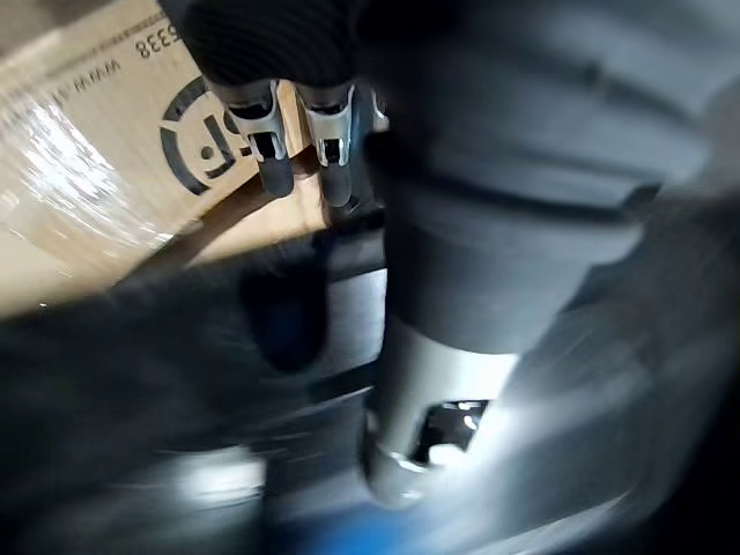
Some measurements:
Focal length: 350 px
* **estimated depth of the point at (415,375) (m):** 0.08
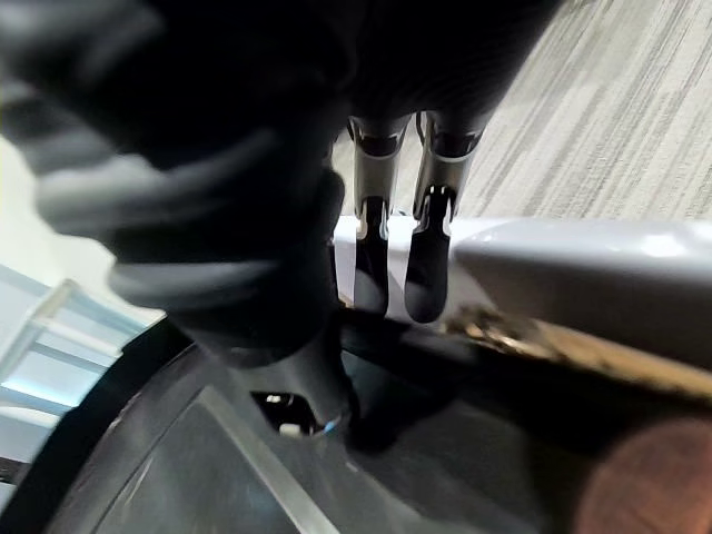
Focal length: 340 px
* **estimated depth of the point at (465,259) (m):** 0.12
